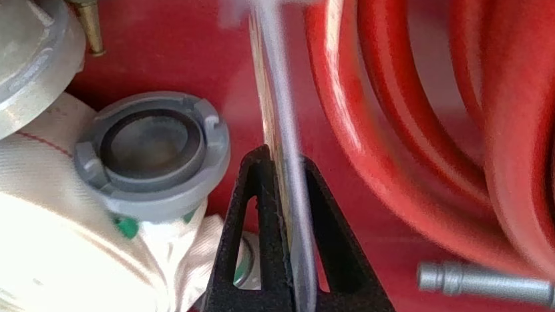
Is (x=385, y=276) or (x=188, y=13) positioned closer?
(x=188, y=13)

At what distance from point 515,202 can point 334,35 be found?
0.300ft

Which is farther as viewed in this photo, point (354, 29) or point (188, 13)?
point (188, 13)

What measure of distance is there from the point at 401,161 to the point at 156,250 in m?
0.215

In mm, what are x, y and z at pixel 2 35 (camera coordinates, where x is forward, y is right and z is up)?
(197, -130, 58)

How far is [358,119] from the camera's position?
7.60 inches

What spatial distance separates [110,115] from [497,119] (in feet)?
0.881

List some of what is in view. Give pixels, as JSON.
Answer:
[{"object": "inspection card", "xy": [280, 100]}, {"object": "red hose reel", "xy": [479, 100]}]

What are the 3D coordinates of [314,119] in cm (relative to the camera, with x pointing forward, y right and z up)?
(33.9, 2.8, 2.8)

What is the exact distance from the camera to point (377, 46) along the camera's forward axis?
185 millimetres

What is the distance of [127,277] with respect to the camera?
1.113ft

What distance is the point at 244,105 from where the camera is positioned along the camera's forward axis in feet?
1.161

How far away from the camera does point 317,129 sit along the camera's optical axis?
13.70 inches

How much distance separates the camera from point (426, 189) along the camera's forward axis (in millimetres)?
228

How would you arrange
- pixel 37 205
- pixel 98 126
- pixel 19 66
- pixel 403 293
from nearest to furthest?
pixel 19 66 → pixel 37 205 → pixel 98 126 → pixel 403 293

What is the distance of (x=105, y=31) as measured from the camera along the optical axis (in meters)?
0.302

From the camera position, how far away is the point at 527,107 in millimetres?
142

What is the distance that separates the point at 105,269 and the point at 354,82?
0.825 ft
